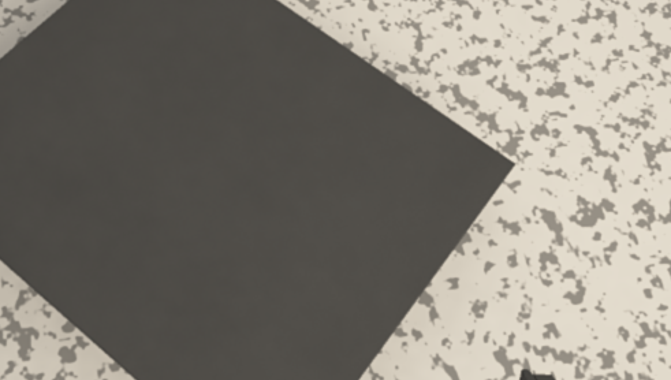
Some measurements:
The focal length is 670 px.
[request] Straight-line distance, the spot at (550, 70) to the box at (208, 193)? A rough figure will do. Answer in a sentence.
[reply] A straight line from the spot at (550, 70) to the box at (208, 193) would be 18 centimetres long.
[request] Judge whether the spot at (327, 201) lies more than 30 centimetres away from the camera.
[reply] No.
[request] Who's closer to the camera, the spot at (566, 331) or the spot at (463, 40)? Answer in a sentence.
[reply] From the camera's viewpoint, the closer of the spot at (566, 331) and the spot at (463, 40) is the spot at (566, 331).
[request] Camera distance of the box at (208, 193)? A rough figure will do. Tell me briefly.
[reply] The box at (208, 193) is at a depth of 25 centimetres.
[request] Which is the more faraway one, the spot at (122, 213) or the spot at (550, 70)? Answer in a sentence.
[reply] Between the spot at (550, 70) and the spot at (122, 213), the one that lies farther from the camera is the spot at (550, 70).
[request] Depth of the spot at (271, 52) from the viewer? A rough figure will do. Answer in a sentence.
[reply] The range from the camera to the spot at (271, 52) is 27 centimetres.
[request] Taking 12 centimetres as the threshold, is the spot at (234, 177) beyond it from the camera?
[reply] Yes.
[request] The spot at (122, 213) and the spot at (463, 40): distance? A rough figure will do. Answer in a sentence.
[reply] The 3D distance between the spot at (122, 213) and the spot at (463, 40) comes to 18 centimetres.
